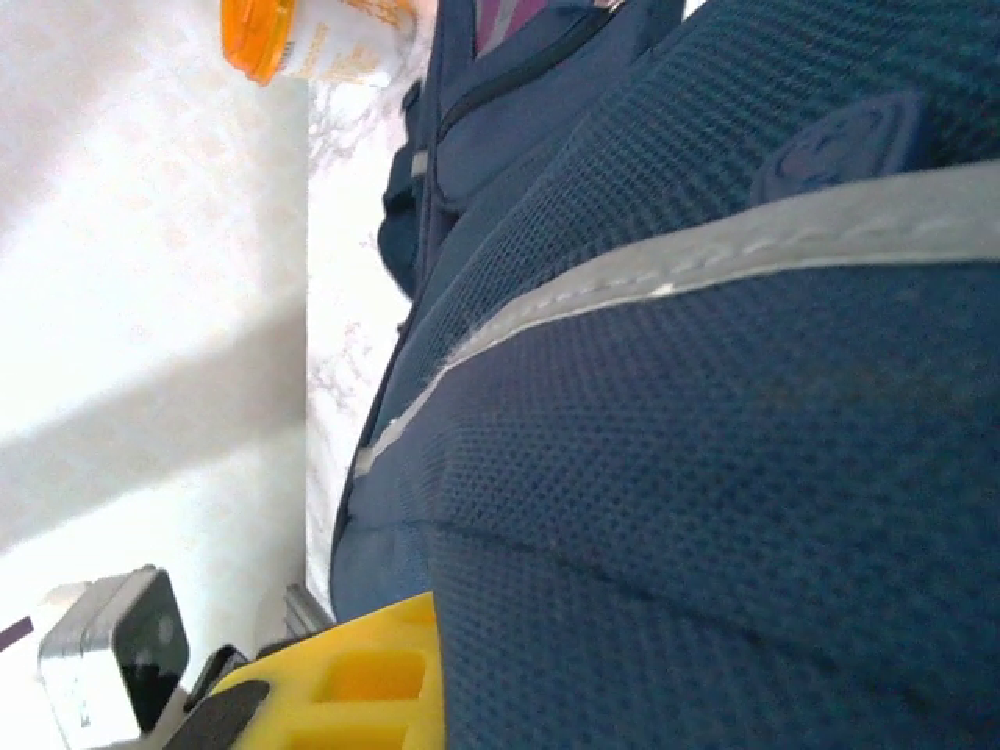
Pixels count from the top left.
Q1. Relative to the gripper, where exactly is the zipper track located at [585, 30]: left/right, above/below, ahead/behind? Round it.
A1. That's 0.02 metres to the right, 0.09 metres up and 0.15 metres forward.

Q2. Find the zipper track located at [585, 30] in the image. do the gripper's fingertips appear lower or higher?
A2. The gripper's fingertips are lower in the image.

